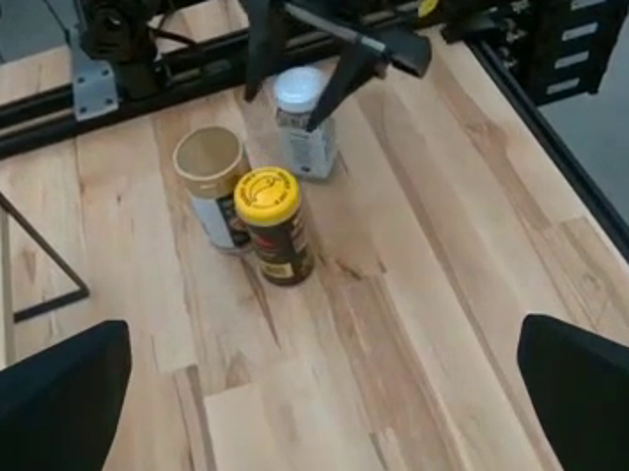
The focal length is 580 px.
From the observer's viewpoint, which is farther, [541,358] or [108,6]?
[108,6]

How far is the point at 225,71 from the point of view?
664mm

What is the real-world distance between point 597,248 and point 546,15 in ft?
1.216

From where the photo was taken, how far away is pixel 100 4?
21.15 inches

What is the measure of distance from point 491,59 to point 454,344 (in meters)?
0.349

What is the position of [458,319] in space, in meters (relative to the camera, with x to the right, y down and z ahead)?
(0.116, 0.069, 0.474)

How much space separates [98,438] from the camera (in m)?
0.088

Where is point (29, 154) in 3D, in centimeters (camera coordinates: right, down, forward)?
(-33.1, -9.3, 64.5)

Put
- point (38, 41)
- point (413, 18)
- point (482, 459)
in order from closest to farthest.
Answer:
point (482, 459)
point (413, 18)
point (38, 41)

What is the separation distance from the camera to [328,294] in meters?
0.499

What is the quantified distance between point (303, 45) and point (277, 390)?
0.410m

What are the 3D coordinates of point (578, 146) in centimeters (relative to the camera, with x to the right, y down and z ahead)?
(66.3, -22.5, 148.6)

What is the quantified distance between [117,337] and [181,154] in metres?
0.388

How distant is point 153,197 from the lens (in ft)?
1.927

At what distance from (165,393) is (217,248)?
0.143 metres

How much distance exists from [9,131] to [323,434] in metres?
0.519

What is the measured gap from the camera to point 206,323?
0.497 m

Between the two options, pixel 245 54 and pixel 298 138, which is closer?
pixel 298 138

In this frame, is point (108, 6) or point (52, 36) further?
point (52, 36)

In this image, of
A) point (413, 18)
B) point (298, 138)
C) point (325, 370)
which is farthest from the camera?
point (413, 18)

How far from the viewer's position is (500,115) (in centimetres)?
59.6

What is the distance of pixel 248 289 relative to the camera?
1.678 ft

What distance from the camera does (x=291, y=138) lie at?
0.529m
